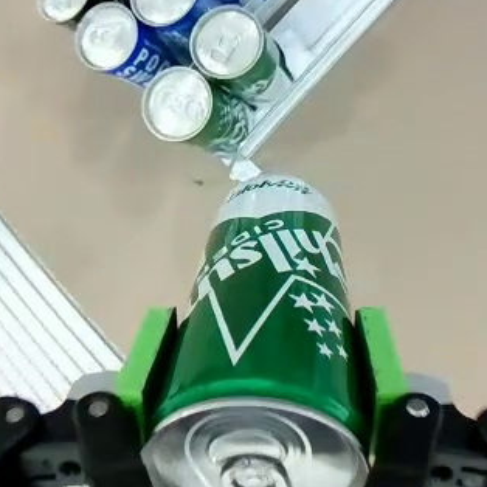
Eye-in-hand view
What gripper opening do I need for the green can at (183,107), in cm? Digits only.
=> 4.4
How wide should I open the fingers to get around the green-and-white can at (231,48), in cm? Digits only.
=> 4.6
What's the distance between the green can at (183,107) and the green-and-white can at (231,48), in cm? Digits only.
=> 5.2
